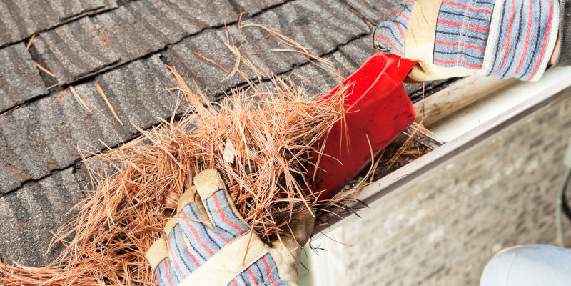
Q1. How far off is the red plastic scoop from whoever took this picture in millimetres? Number only.
A1. 831

Q2. Estimate depth: the surface at 426,13. (Unit: millimetres) Number only.
A2. 788

Q3. What's the depth of the surface at 108,121 in this frame in millimetres? Number only.
A3. 869

Q4. Camera distance of the surface at 284,14 in millimetres? Number only.
A4. 999

Q5. Let me know the depth of the surface at 44,70. (Unit: millimetres) Number only.
A5. 900

